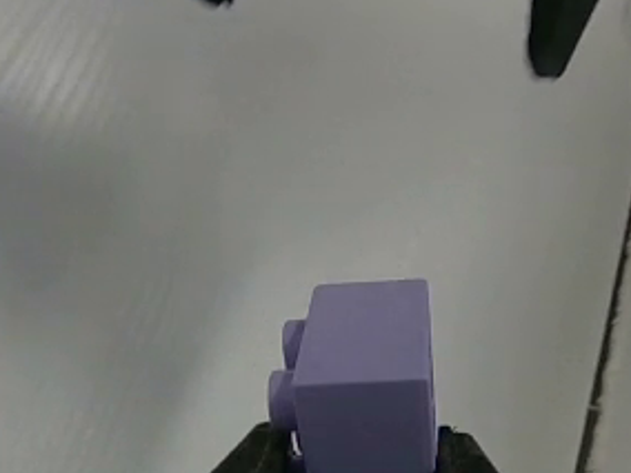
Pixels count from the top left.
Quick one: depth of the lego seen at (365, 407)? No need to be exact.
12 cm.
So how far away from us is pixel (323, 9) in this picture? No need to be exact.
42 cm.
camera-to-pixel (587, 283) minus camera-to-pixel (178, 425)? No need to be exact.
12 cm.
